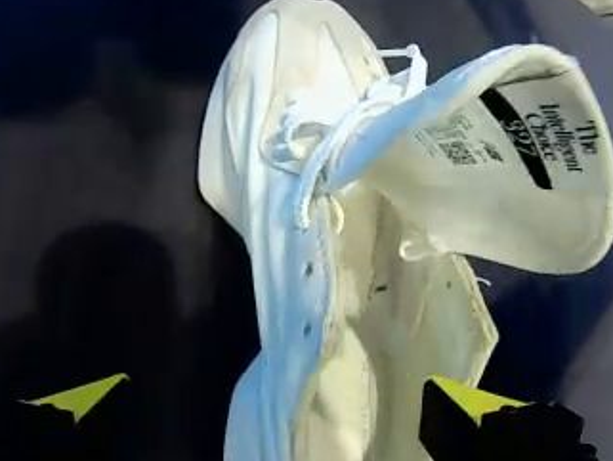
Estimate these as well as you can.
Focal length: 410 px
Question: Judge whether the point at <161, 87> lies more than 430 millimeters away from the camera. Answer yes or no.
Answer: No.

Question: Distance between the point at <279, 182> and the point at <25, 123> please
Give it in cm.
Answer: Around 15.5 centimeters, point to point.

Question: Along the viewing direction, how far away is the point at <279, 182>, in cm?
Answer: The point at <279, 182> sits about 13.8 centimeters away.

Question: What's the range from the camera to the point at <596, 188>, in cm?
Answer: Estimated at 7.8 centimeters.

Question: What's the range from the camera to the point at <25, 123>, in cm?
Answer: Approximately 17.7 centimeters.

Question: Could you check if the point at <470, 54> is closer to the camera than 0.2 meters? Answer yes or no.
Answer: No.

